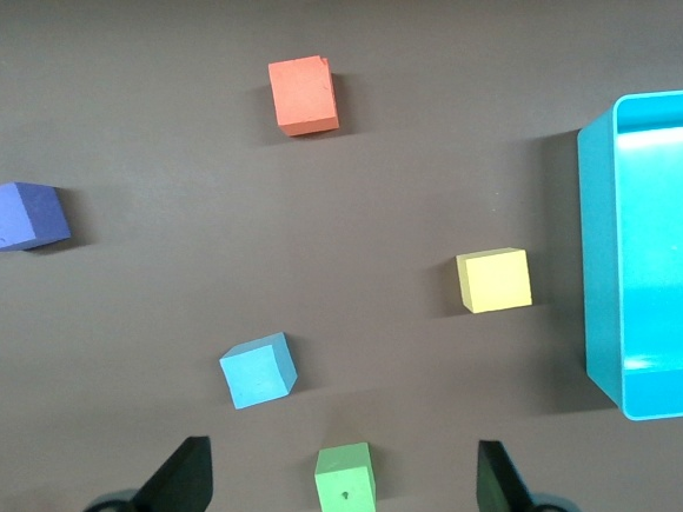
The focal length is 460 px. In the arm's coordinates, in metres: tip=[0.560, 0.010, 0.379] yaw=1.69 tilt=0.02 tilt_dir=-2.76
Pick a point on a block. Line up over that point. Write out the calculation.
Block: pixel (300, 81)
Spot straight below the gripper: (368, 302)
Gap right in the picture ~ -0.064 m
Gap up in the picture ~ 0.235 m
Picture right, in the arm's axes = (cos(yaw), sin(yaw)) = (cos(1.69), sin(1.69)) = (-0.119, 0.993)
Picture up, in the arm's axes = (-sin(yaw), cos(yaw)) = (-0.993, -0.119)
Move = gap right * picture right + gap up * picture up = -0.064 * (-0.119, 0.993) + 0.235 * (-0.993, -0.119) = (-0.226, -0.092) m
New position = tip + move = (0.560, 0.010) + (-0.226, -0.092) = (0.334, -0.082) m
Distance to move = sqrt((-0.226)**2 + (-0.092)**2) = 0.244 m
Lined up to begin with (within 0.02 m)? 0.244 >= 0.02, so no
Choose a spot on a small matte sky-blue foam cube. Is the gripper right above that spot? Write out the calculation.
Small matte sky-blue foam cube: pixel (259, 370)
Spot straight below the gripper: (368, 302)
Gap right in the picture ~ -0.118 m
Gap up in the picture ~ -0.064 m
Picture right, in the arm's axes = (cos(yaw), sin(yaw)) = (cos(1.69), sin(1.69)) = (-0.119, 0.993)
Picture up, in the arm's axes = (-sin(yaw), cos(yaw)) = (-0.993, -0.119)
Move = gap right * picture right + gap up * picture up = -0.118 * (-0.119, 0.993) + (-0.064) * (-0.993, -0.119) = (0.078, -0.110) m
New position = tip + move = (0.560, 0.010) + (0.078, -0.110) = (0.638, -0.100) m
Distance to move = sqrt(0.078**2 + (-0.110)**2) = 0.135 m
Lined up (within 0.02 m)? 0.135 >= 0.02, so no
